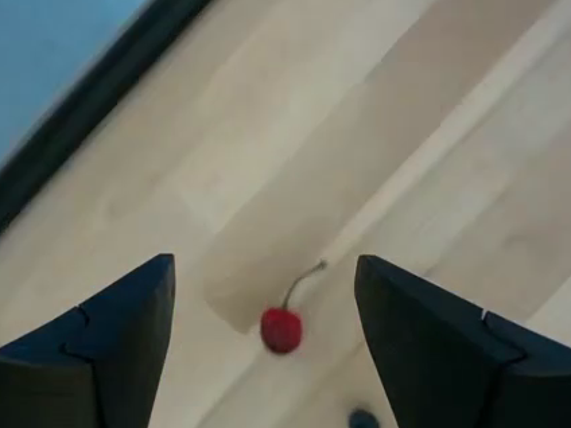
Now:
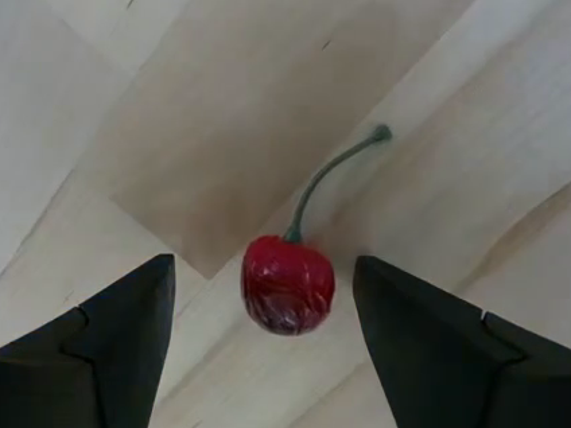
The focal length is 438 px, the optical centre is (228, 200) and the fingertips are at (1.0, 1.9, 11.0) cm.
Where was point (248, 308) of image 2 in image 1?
[263, 343]
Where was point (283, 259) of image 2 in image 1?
[282, 317]
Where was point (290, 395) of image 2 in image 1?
[289, 395]
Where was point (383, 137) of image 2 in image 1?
[323, 265]
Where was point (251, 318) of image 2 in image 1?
[264, 347]
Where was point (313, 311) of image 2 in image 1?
[294, 341]
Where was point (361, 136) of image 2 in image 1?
[315, 264]
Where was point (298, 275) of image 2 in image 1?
[287, 325]
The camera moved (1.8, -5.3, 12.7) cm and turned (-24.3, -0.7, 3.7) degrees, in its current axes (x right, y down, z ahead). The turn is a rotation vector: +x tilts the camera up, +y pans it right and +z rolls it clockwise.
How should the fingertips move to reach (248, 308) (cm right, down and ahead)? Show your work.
In image 1: (263, 343)
Lens distortion: small
With the camera's turn undone = (263, 343) rotated by (24.3, 0.7, -3.7) degrees = (270, 150)
Shift in y = 150 - 308 = -158 px
Pixels from centre = 150 - 200 = -50 px
Depth = (focal length * move down - pixels from centre * move ahead) / shift = (438 * (-5.3) - (-50) * 12.7) / (-158) = (-2321.4 - (-635)) / (-158) = -1686.4 / (-158) = 10.7 cm
Right of the camera = (x - centre x) * depth / focal length = (248 - 228) * 10.7 / 438 = 0.5 cm
Down from the camera = (y - centre y) * depth / focal length = (308 - 200) * 10.7 / 438 = 2.6 cm
From the fingertips = (right, down, depth) - fingertips = (0.5, 2.6, 10.7) - (1.0, 1.9, 11.0) = (-0.5, 0.7, -0.3) cm
Between the fingers? yes
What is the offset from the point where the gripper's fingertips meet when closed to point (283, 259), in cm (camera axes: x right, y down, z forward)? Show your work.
In image 1: (282, 317)
Lens distortion: small
With the camera's turn undone = (282, 317) rotated by (24.3, 0.7, -3.7) degrees = (288, 124)
Shift in y = 124 - 259 = -135 px
Pixels from centre = 124 - 200 = -76 px
Depth = (focal length * move down - pixels from centre * move ahead) / shift = (438 * (-5.3) - (-76) * 12.7) / (-135) = (-2321.4 - (-965.2)) / (-135) = -1356.2 / (-135) = 10.0 cm
Right of the camera = (x - centre x) * depth / focal length = (283 - 228) * 10.0 / 438 = 1.3 cm
Down from the camera = (y - centre y) * depth / focal length = (259 - 200) * 10.0 / 438 = 1.3 cm
From the fingertips = (right, down, depth) - fingertips = (1.3, 1.3, 10.0) - (1.0, 1.9, 11.0) = (0.3, -0.6, -1.0) cm
Between the fingers? yes
